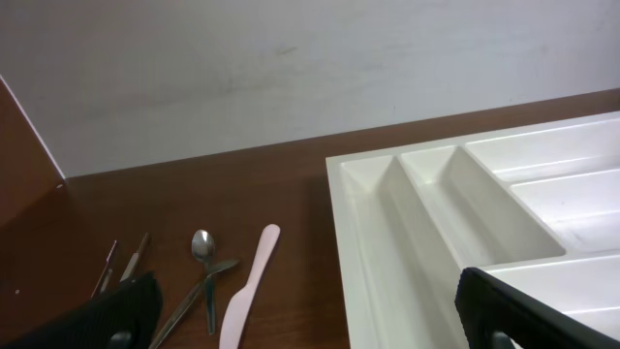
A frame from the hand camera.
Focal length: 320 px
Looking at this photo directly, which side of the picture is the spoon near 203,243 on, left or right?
Left

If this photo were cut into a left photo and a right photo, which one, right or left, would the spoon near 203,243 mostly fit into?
Left

